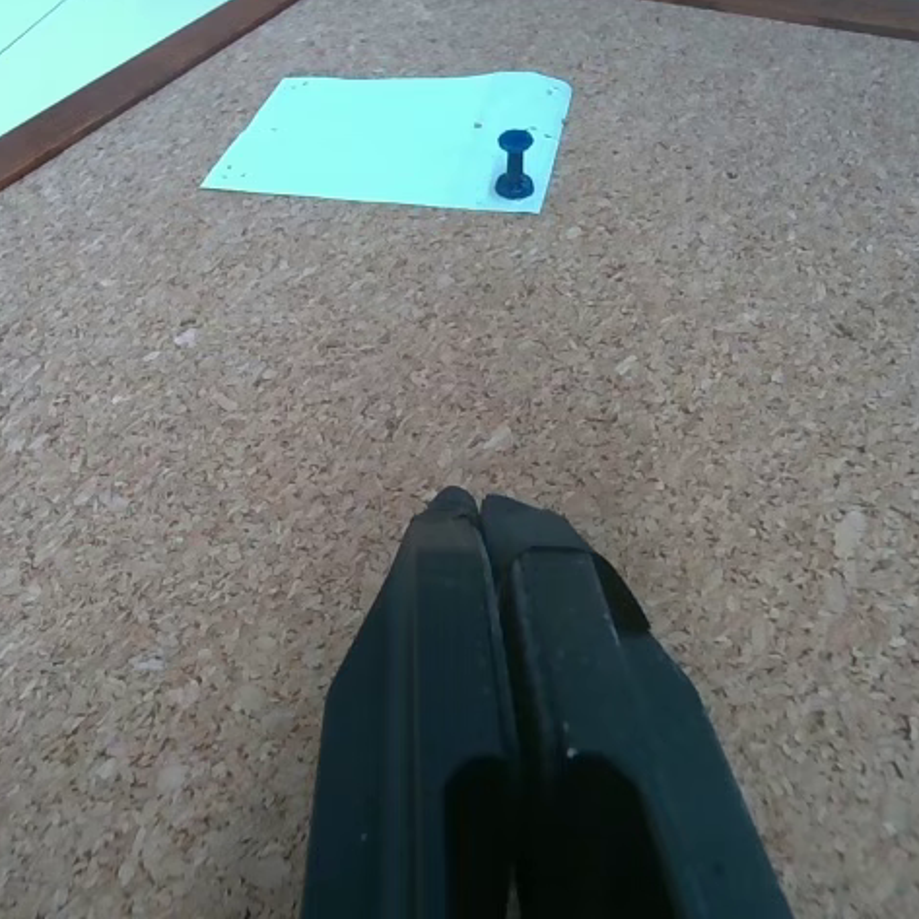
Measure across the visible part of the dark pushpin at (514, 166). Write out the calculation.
True size ≈ 1.3 cm
Edges: (514, 129), (514, 199)
Apparent size = 199 - 129 = 70 px
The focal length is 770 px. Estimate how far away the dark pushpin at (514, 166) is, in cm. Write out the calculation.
Distance = focal length × true size / apparent size = 770 × 1.3 / 70 = 14.3 cm
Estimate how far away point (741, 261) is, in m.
0.138
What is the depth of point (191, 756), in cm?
9.2
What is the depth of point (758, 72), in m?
0.177
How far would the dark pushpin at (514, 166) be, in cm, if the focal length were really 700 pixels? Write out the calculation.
Distance = focal length × true size / apparent size = 700 × 1.3 / 70 = 13.0 cm
